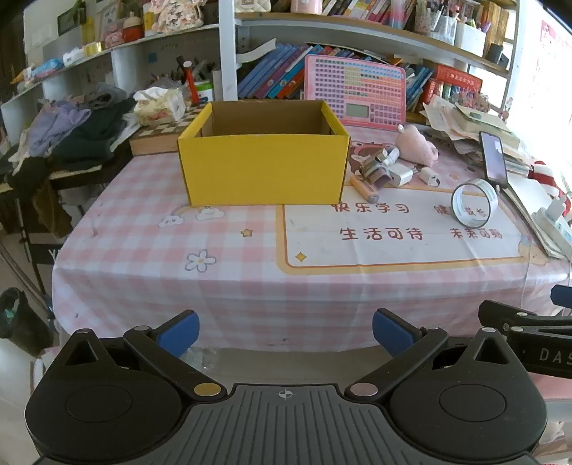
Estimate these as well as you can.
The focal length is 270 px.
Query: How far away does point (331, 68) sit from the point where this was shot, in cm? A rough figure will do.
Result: 66 centimetres
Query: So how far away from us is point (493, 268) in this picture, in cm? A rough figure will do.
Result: 34 centimetres
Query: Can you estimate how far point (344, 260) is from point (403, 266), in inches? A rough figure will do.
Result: 3 inches
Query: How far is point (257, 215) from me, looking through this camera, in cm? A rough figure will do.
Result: 40 centimetres
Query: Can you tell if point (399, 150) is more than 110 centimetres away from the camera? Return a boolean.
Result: false
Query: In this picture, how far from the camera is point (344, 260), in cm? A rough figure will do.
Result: 34 centimetres
